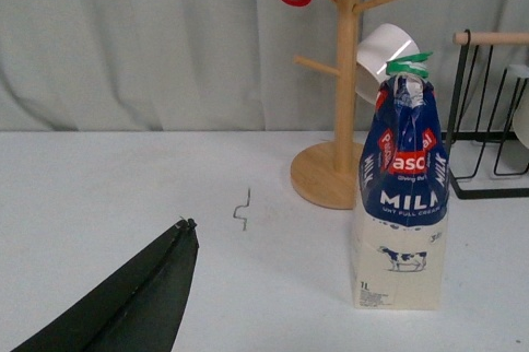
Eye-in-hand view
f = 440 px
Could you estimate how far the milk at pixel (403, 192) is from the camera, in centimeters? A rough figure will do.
around 30 cm
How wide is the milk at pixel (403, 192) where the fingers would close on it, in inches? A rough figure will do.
around 3 in
